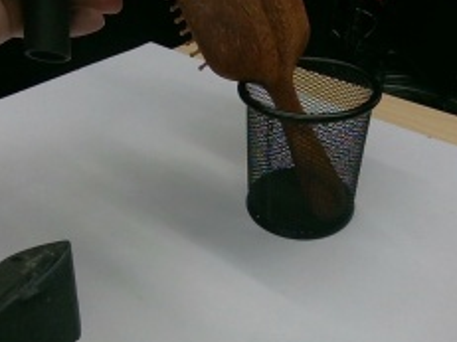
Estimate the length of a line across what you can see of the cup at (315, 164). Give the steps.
Actual size ≈ 12.6 cm
Opposite edges: (306, 58), (321, 235)
Size in pixels = √((321 - 306)² + (235 - 58)²) = 178 px
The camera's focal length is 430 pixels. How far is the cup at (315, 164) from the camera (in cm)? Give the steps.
Distance = focal length × actual size / size in pixels = 430 × 12.6 / 178 = 30.4 cm
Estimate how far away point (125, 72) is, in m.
0.524
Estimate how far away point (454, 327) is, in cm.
25.1
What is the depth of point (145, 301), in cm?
27.0
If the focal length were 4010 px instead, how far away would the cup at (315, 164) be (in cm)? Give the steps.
Distance = focal length × actual size / size in pixels = 4010 × 12.6 / 178 = 283.9 cm
